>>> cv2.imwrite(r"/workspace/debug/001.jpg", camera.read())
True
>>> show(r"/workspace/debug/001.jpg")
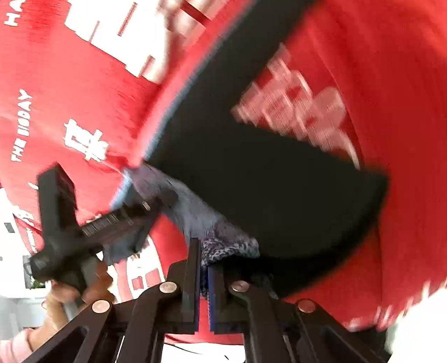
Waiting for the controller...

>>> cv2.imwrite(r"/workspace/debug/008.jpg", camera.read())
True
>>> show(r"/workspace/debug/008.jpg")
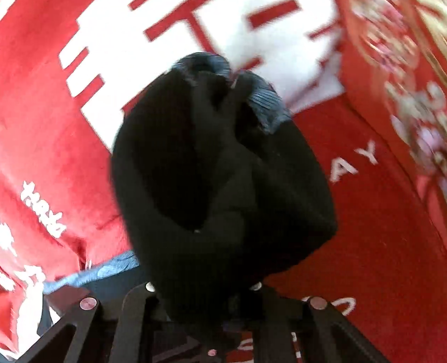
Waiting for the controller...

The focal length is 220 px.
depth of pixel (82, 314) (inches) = 2.2
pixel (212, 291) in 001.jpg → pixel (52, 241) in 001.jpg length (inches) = 5.0
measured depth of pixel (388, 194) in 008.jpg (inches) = 7.6
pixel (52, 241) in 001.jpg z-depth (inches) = 4.7
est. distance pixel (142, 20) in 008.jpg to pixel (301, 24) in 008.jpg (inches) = 7.0
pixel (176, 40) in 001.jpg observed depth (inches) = 14.4
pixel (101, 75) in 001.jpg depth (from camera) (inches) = 15.2
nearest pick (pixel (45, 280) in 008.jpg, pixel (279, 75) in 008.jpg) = pixel (279, 75) in 008.jpg
